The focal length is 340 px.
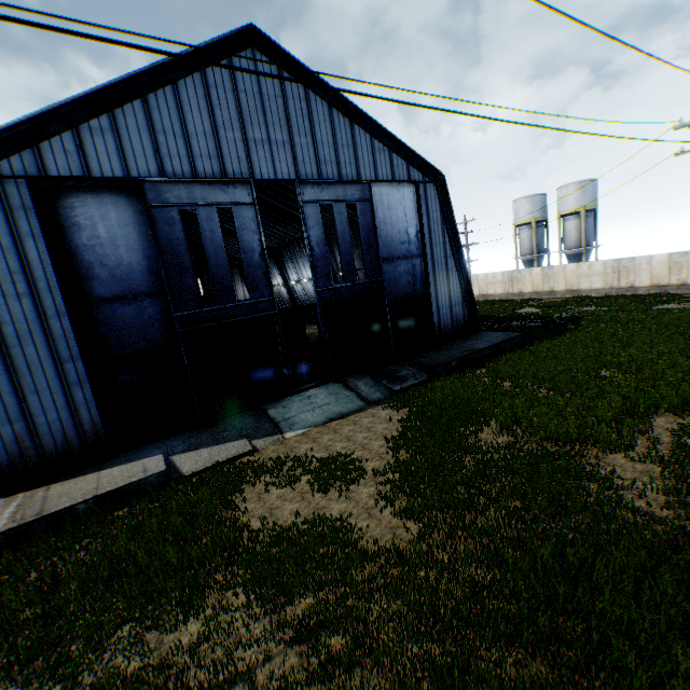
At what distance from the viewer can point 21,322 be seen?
1223 cm

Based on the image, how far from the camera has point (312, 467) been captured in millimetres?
11867

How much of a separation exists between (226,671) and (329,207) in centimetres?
3082

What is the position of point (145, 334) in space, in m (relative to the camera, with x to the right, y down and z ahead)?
(-8.54, -0.44, 14.73)

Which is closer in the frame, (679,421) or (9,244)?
(679,421)

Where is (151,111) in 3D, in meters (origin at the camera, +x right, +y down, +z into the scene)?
(-7.76, -9.36, 13.83)

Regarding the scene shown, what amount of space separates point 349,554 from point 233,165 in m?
16.0

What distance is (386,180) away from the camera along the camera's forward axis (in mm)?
20234

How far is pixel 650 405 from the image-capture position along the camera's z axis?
39.2 feet

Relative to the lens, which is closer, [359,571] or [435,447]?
[359,571]

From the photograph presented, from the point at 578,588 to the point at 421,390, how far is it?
34.9ft

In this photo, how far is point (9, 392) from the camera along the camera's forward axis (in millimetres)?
12195

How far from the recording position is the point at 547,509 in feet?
25.8

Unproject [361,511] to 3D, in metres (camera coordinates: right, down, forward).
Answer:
(0.45, 4.47, 9.25)

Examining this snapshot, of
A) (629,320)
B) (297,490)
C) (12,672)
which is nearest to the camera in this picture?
(12,672)

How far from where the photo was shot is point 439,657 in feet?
18.0

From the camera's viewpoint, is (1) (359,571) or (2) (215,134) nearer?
(1) (359,571)

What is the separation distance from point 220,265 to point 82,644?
42.3 feet

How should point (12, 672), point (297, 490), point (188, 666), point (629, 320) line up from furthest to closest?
point (629, 320) → point (297, 490) → point (12, 672) → point (188, 666)

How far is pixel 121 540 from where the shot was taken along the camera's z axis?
893cm

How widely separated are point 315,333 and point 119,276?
80.7 feet

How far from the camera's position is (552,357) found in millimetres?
18812

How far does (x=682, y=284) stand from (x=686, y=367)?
23.0 metres
